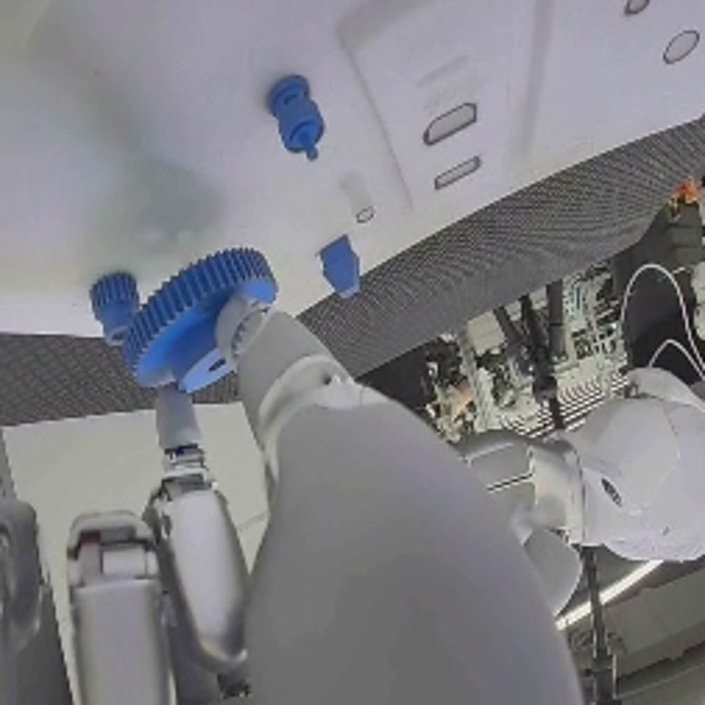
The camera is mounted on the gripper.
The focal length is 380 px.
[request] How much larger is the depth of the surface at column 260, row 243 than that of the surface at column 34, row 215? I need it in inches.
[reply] about 3.8 inches
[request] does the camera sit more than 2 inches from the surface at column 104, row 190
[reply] yep
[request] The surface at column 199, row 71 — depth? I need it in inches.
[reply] about 3.9 inches
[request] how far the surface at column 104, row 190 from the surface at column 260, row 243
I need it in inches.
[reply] about 3.6 inches
